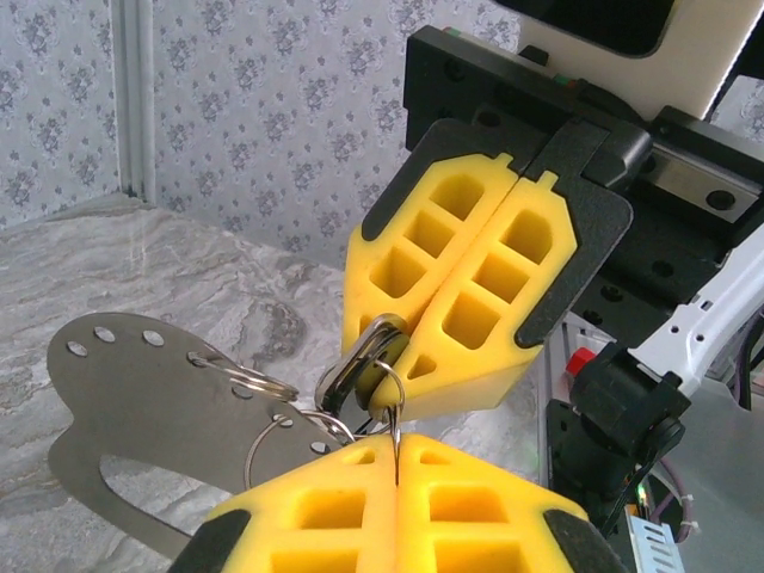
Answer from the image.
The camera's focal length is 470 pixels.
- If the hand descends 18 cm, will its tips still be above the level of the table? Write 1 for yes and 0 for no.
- 1
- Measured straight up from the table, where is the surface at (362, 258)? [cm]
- ~30.0 cm
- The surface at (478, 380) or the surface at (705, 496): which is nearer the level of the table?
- the surface at (705, 496)
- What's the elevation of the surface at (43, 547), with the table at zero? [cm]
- ~0.0 cm
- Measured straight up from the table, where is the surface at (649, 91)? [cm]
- ~34.9 cm
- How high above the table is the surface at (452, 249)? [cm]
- ~30.7 cm
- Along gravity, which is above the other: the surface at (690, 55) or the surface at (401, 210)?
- the surface at (690, 55)
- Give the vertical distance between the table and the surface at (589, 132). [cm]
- ~33.7 cm
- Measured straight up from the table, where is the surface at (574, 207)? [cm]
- ~32.3 cm
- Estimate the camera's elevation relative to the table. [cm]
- ~35.0 cm
